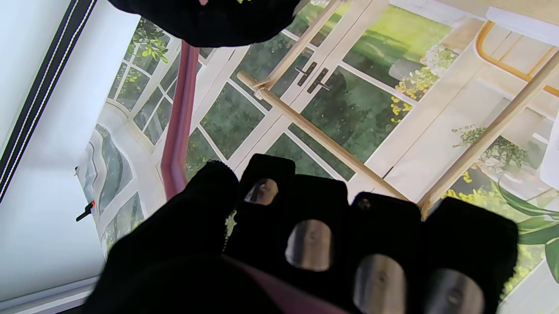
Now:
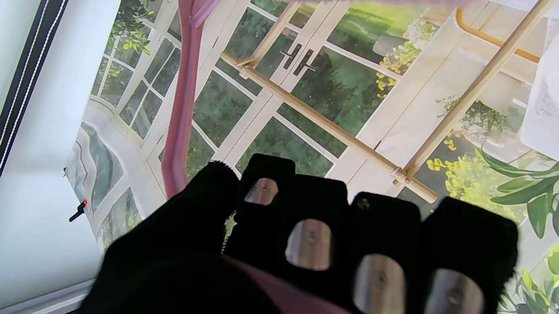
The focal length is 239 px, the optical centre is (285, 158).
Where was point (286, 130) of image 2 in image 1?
[296, 148]
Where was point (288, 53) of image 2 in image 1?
[303, 70]
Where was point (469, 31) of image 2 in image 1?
[489, 61]
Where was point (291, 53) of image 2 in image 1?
[306, 70]
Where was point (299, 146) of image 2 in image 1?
[308, 165]
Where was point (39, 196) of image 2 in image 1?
[49, 193]
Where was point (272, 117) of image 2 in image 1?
[283, 134]
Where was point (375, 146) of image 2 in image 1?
[386, 173]
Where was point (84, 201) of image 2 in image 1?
[91, 202]
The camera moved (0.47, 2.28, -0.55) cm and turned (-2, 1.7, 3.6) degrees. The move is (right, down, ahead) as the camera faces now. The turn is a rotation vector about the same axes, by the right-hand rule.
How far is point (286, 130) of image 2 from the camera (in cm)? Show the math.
Same point in image 1: (296, 148)
Lens distortion: small
Corrected for the turn = (296, 148) rotated by (2, -1.7, -3.6) degrees = (288, 139)
Shift in y = 139 - 130 = 9 px, too small to triangulate
Estimated depth ≈ 60.2 cm
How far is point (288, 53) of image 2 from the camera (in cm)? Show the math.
Same point in image 1: (303, 70)
Lens distortion: small
Corrected for the turn = (303, 70) rotated by (2, -1.7, -3.6) degrees = (290, 60)
Shift in y = 60 - 53 = 7 px, too small to triangulate
Estimated depth ≈ 64.9 cm
